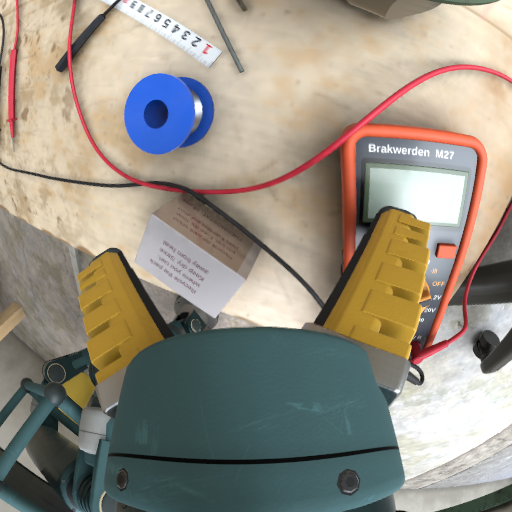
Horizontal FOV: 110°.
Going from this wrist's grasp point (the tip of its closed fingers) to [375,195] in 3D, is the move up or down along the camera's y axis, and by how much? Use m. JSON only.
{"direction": "up", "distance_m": 0.029}

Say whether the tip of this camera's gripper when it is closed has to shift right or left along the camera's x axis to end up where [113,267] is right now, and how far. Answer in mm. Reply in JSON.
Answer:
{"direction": "left", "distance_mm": 54}

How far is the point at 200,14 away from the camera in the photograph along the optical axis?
0.391 ft

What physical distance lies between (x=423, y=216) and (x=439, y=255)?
2.5cm

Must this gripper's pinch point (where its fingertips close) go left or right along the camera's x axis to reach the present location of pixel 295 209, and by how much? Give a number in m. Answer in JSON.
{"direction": "right", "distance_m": 0.030}

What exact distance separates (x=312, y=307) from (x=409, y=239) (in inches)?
5.35

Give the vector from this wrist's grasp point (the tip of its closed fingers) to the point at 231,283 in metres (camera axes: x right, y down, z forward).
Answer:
(-0.011, 0.018, 0.042)

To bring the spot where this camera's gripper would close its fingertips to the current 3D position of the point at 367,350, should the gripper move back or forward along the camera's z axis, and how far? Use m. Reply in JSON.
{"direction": "back", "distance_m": 0.065}

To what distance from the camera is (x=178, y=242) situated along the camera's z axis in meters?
0.155

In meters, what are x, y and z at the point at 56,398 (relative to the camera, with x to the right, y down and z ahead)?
(-0.261, 0.187, 0.245)

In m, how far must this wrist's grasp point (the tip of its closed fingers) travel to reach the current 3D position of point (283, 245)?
0.075

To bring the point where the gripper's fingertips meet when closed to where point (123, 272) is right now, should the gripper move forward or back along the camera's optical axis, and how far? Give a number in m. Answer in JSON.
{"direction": "back", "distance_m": 0.022}

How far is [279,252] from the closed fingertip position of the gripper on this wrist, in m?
0.078

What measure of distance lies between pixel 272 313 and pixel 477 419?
91.4cm

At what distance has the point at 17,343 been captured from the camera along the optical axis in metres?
1.225

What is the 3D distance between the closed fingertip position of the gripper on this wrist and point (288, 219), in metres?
0.070

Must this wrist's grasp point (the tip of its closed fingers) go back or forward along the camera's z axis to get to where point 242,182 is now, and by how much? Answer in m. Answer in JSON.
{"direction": "forward", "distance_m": 0.055}

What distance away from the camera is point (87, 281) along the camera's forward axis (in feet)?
0.306

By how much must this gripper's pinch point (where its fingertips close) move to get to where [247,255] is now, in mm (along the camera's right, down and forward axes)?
(-2, 1, 55)

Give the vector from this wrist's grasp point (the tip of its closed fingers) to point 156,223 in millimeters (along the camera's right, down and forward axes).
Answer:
(-57, -18, 34)
